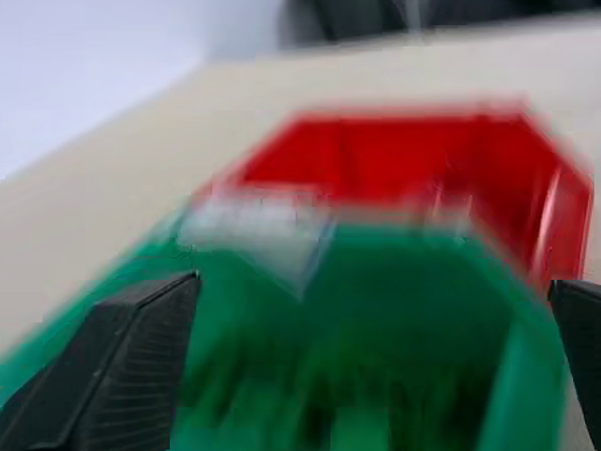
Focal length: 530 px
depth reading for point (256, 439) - 19.5 centimeters
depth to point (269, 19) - 91.6 centimeters
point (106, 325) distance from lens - 7.3 centimeters
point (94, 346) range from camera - 6.9 centimeters
